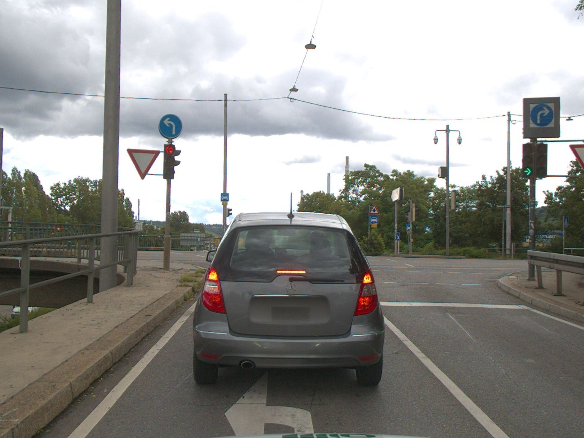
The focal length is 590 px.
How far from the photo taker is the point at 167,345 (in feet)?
23.0

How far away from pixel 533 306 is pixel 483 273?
8095mm

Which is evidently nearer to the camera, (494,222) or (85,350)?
(85,350)

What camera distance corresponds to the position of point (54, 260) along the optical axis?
17189mm

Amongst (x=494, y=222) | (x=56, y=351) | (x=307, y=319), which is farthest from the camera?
(x=494, y=222)

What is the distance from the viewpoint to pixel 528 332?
8.37m

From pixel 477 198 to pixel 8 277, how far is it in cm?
4689

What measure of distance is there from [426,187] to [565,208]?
12418 mm

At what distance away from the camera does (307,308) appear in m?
5.12

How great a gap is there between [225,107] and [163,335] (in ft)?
132

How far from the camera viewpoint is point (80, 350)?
19.4 ft

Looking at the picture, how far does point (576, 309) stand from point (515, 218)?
41.5m

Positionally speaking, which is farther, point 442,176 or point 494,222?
point 494,222

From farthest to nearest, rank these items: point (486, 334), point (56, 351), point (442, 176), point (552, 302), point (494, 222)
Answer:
point (494, 222), point (442, 176), point (552, 302), point (486, 334), point (56, 351)

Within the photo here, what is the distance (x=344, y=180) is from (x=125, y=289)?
220 feet

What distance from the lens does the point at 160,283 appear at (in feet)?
40.2

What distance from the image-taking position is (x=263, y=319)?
5045 mm

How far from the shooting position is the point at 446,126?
96.8 ft

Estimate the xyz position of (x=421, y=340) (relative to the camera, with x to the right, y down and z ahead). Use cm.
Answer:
(168, 151, 767)

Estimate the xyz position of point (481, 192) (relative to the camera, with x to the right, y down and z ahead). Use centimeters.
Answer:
(1672, -224, 5175)

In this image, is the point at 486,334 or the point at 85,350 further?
the point at 486,334

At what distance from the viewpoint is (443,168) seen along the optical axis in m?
29.2

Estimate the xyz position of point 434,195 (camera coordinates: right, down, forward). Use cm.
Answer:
(1408, -227, 5820)
